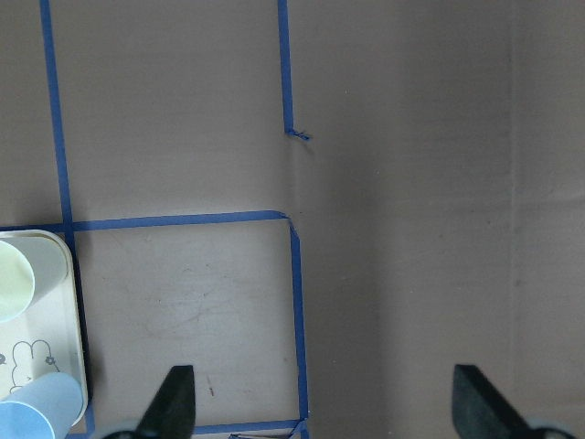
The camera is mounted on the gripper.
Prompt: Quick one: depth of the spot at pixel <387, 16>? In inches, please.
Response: 17.2 inches.

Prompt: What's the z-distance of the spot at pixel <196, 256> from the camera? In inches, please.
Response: 18.0 inches.

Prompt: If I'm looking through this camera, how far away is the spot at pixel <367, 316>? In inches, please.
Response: 18.5 inches.

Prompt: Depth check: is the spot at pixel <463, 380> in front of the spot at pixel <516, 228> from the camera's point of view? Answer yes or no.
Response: Yes.

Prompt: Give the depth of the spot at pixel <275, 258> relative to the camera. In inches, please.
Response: 18.1 inches.

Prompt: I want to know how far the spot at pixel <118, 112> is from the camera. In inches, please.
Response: 17.3 inches.

